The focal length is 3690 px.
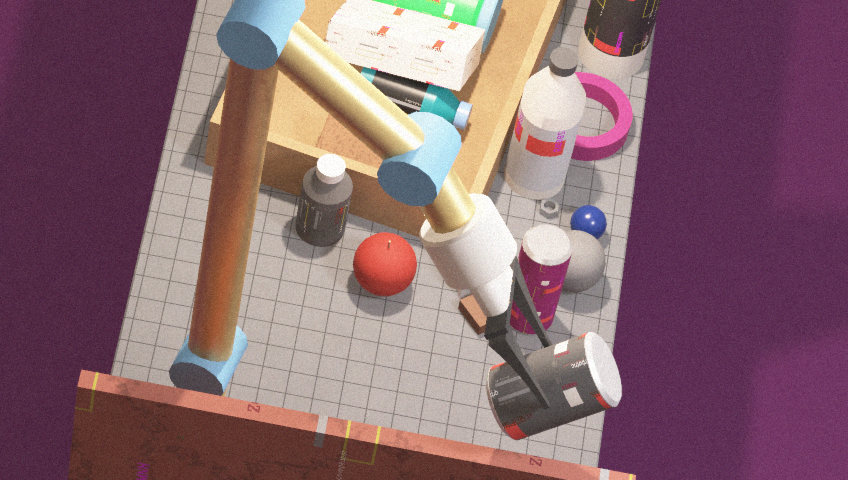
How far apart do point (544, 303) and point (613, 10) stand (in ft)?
1.245

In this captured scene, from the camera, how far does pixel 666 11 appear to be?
523.0 centimetres

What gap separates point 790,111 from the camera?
5.150 metres

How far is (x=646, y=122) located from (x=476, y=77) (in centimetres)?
101.1

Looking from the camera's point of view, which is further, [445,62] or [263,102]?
[445,62]

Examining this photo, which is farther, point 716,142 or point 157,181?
point 716,142

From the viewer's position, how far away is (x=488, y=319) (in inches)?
133.42

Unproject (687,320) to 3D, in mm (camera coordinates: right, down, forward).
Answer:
(351, 107, 4910)

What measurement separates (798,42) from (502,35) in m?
1.152

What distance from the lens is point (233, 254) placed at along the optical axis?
11.380 feet

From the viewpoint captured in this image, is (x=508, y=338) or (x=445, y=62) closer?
(x=508, y=338)

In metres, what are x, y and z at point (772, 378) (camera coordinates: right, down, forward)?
(0.461, 0.183, 4.872)

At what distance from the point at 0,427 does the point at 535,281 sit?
3.493 feet

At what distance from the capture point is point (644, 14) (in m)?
4.069

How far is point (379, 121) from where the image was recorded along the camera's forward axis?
328.2 cm

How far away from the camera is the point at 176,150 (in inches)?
157.89

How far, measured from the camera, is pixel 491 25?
4107mm

